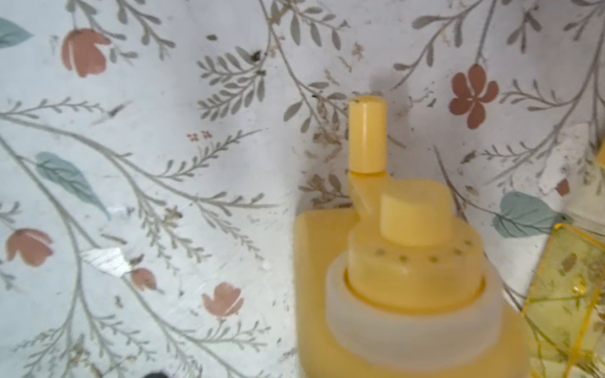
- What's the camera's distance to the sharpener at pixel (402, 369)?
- 3in.
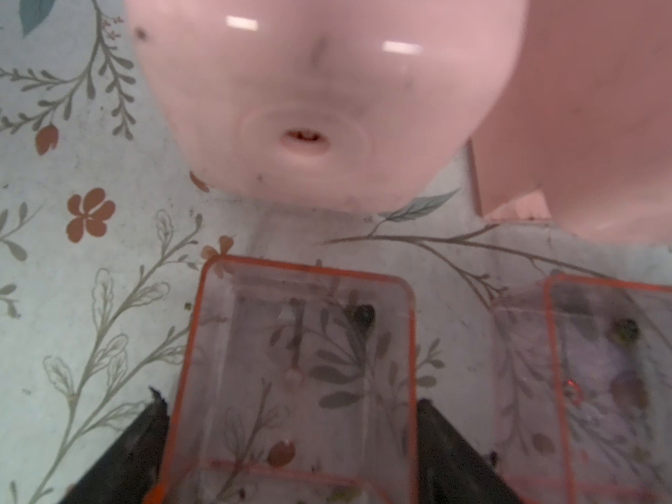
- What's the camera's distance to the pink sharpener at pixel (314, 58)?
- 2in.
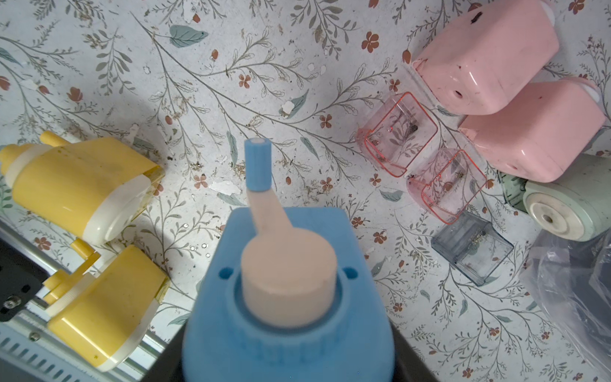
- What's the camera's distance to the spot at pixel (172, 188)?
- 10in.
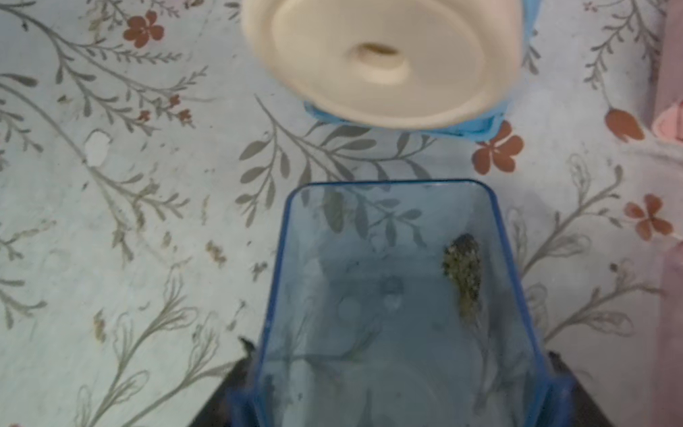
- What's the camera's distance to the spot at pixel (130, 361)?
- 5in.
